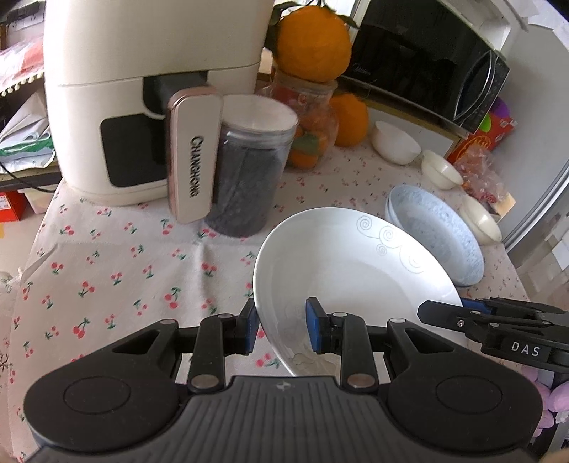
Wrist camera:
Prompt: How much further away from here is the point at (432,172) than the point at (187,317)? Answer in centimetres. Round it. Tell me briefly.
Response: The point at (432,172) sits 27 centimeters further back.

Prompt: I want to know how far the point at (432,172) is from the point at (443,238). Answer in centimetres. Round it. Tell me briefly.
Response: 18 centimeters

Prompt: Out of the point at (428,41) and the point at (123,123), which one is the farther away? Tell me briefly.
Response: The point at (428,41) sits farther back.

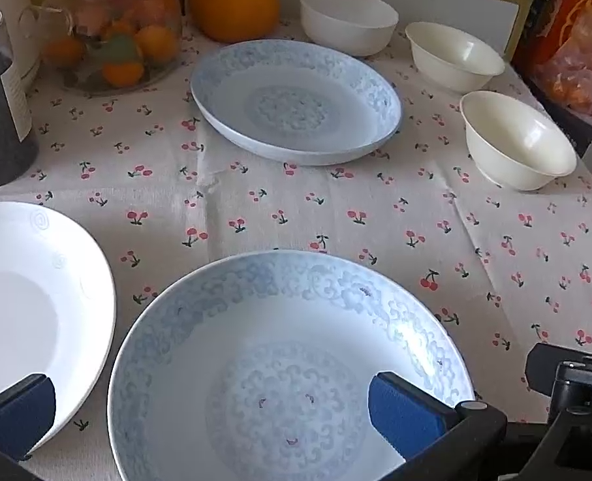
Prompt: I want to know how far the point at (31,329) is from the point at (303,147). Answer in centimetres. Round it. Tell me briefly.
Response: 24 centimeters

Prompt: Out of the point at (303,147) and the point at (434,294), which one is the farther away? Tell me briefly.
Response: The point at (303,147) sits farther back.

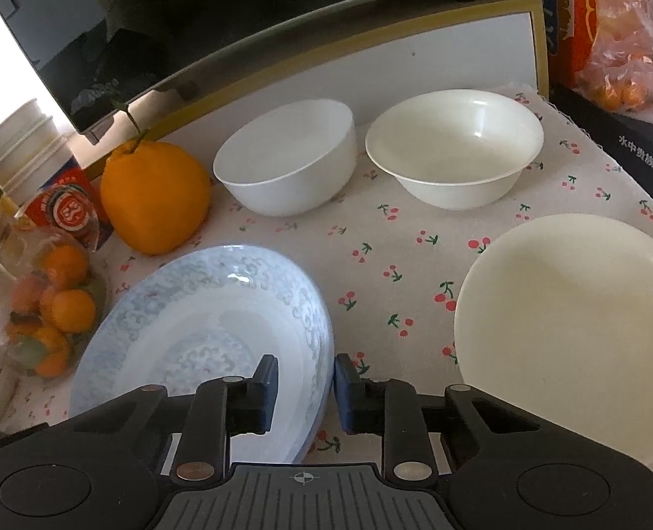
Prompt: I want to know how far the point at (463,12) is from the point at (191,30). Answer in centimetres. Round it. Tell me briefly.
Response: 25 centimeters

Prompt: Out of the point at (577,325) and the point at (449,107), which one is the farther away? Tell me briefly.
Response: The point at (449,107) sits farther back.

